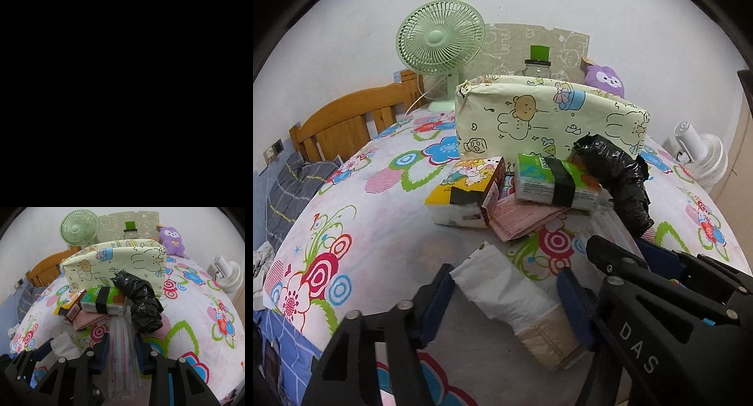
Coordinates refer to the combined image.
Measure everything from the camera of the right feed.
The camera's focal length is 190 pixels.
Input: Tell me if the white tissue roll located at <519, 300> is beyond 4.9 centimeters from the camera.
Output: yep
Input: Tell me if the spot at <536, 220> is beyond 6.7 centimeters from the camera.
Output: yep
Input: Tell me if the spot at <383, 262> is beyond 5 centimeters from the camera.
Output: yep
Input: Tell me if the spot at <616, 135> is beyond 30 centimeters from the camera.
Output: nope
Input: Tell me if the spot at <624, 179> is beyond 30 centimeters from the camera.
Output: nope
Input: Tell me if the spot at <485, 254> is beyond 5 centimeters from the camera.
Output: yep
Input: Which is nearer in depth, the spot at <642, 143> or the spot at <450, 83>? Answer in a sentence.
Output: Of the spot at <642, 143> and the spot at <450, 83>, the camera is closer to the spot at <642, 143>.
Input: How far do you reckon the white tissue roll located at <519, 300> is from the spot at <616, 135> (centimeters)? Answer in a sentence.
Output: The distance separating the white tissue roll located at <519, 300> and the spot at <616, 135> is roughly 17.4 centimeters.
